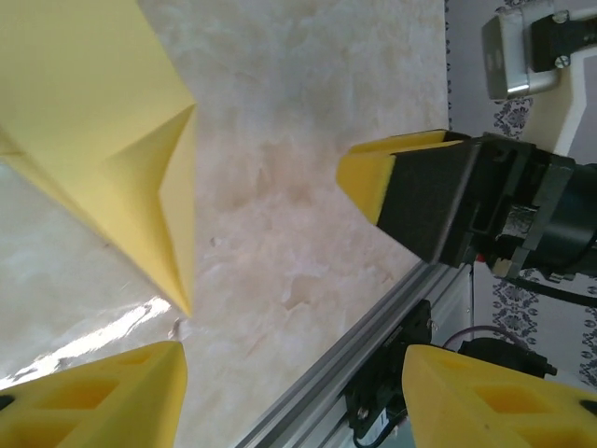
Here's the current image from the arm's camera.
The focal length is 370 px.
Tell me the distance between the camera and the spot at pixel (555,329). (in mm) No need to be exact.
Along the camera's viewing axis, the spot at pixel (555,329) is 620 mm out.
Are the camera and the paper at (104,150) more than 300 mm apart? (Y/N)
N
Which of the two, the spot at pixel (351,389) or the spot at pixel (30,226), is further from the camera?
Between the spot at pixel (351,389) and the spot at pixel (30,226), the more distant from the lens is the spot at pixel (351,389).
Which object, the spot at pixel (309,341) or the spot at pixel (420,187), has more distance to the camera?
When the spot at pixel (309,341) and the spot at pixel (420,187) are compared by camera distance, the farther is the spot at pixel (309,341).
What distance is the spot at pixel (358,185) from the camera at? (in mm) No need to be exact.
In camera coordinates, the spot at pixel (358,185) has a depth of 182 mm.
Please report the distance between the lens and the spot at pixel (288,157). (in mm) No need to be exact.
The spot at pixel (288,157) appears at a camera distance of 278 mm.
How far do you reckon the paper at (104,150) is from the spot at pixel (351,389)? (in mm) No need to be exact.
The Euclidean distance from the paper at (104,150) to the spot at pixel (351,389) measures 315 mm.
